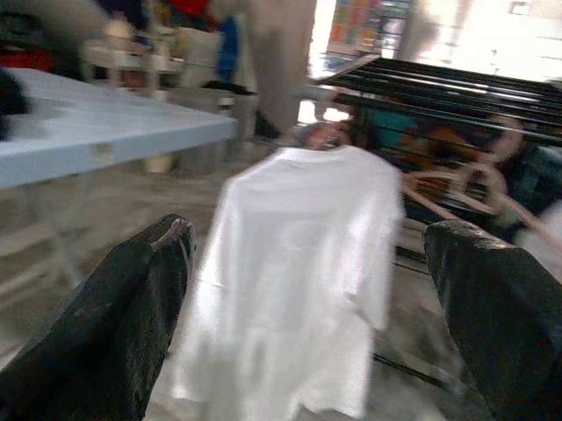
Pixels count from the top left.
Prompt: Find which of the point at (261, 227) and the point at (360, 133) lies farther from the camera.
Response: The point at (360, 133).

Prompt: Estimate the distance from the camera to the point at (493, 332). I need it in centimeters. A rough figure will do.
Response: 7 cm.

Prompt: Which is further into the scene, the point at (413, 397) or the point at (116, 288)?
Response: The point at (413, 397).

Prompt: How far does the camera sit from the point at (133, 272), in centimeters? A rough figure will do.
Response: 7 cm.

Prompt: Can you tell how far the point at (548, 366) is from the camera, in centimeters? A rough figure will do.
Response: 6 cm.

